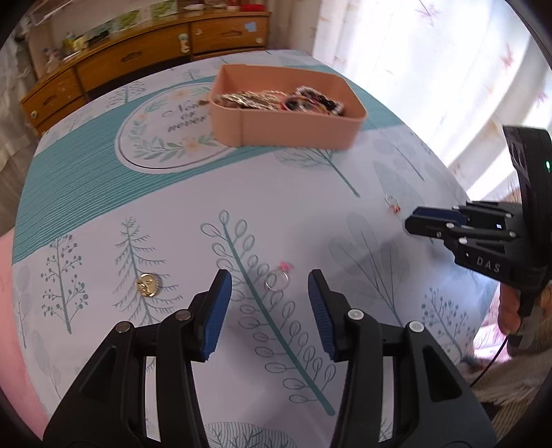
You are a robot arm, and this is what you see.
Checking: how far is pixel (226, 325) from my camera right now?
Roughly 5.3 inches from the viewpoint.
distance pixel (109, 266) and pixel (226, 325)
That's roughly 4.5 inches.
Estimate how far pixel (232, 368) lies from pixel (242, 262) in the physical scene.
Close to 3.2 inches.
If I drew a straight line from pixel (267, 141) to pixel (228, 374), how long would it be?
Estimated: 8.5 inches.
